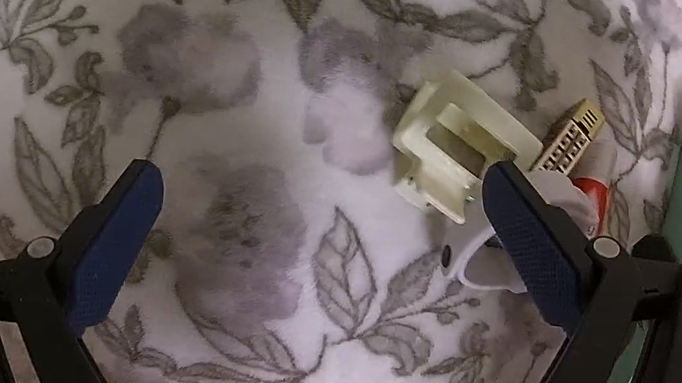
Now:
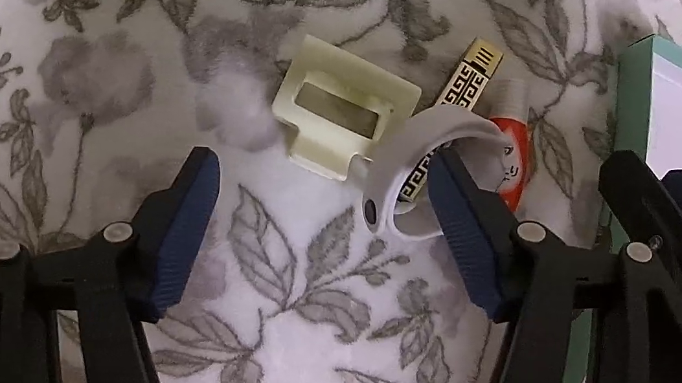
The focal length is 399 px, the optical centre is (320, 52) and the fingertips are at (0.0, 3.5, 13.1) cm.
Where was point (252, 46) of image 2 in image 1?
[375, 63]
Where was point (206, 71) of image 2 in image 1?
[322, 80]
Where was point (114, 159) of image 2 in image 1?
[197, 154]
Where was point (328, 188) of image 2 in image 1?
[422, 224]
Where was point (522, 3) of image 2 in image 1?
[619, 71]
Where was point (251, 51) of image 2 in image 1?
[374, 68]
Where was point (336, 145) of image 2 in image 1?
[453, 185]
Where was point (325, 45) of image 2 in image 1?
[463, 79]
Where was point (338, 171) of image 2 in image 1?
[455, 211]
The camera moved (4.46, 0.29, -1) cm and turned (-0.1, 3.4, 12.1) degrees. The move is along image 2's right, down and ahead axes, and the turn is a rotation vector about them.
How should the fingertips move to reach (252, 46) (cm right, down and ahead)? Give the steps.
Match in image 1: (375, 63)
Lens distortion: small
With the camera's turn undone = (375, 63) rotated by (0.1, -3.4, -12.1) degrees = (352, 53)
Disparity in x = 352 - 252 = 100 px
Pixels from centre = 352 - 320 = 32 px
Depth = (focal length * move right - pixels from centre * move ahead) / disparity = (399 * 4.46 - 32 * (-1)) / 100 = (1779.54 - (-32)) / 100 = 1811.54 / 100 = 18.1 cm
Right of the camera = (x - centre x) * depth / focal length = (252 - 320) * 18.1 / 399 = -3.1 cm
Down from the camera = (y - centre y) * depth / focal length = (46 - 52) * 18.1 / 399 = -0.3 cm
From the fingertips = (right, down, depth) - fingertips = (-3.1, -0.3, 18.1) - (0.0, 3.5, 13.1) = (-3.1, -3.8, 5.0) cm
Between the fingers? no
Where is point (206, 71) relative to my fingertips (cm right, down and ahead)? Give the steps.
Match in image 1: (322, 80)
Lens distortion: small
With the camera's turn undone = (322, 80) rotated by (0.1, -3.4, -12.1) degrees = (304, 81)
Disparity in x = 304 - 206 = 98 px
Pixels from centre = 304 - 320 = -16 px
Depth = (focal length * move right - pixels from centre * move ahead) / disparity = (399 * 4.46 - (-16) * (-1)) / 98 = (1779.54 - 16) / 98 = 1763.54 / 98 = 18.0 cm
Right of the camera: about -5.3 cm
Down from the camera: about 0.9 cm
From the fingertips = (right, down, depth) - fingertips = (-5.3, 0.9, 18.0) - (0.0, 3.5, 13.1) = (-5.3, -2.6, 4.9) cm
Between the fingers? no
